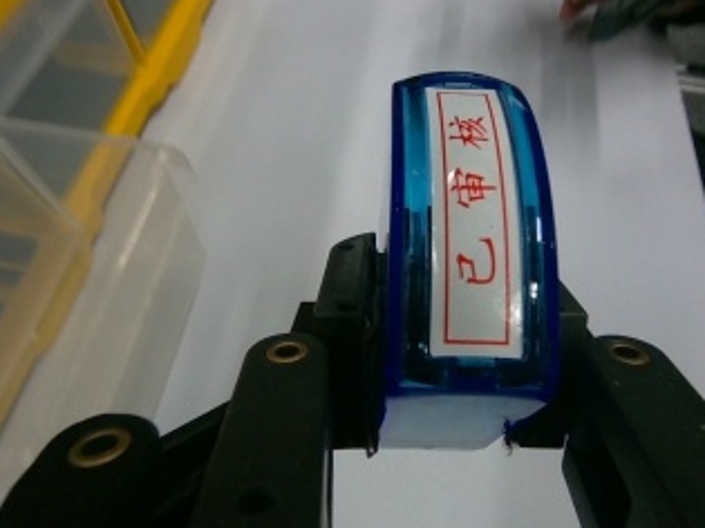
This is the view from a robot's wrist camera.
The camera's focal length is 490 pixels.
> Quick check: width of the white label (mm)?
About 13mm
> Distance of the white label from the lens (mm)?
About 72mm
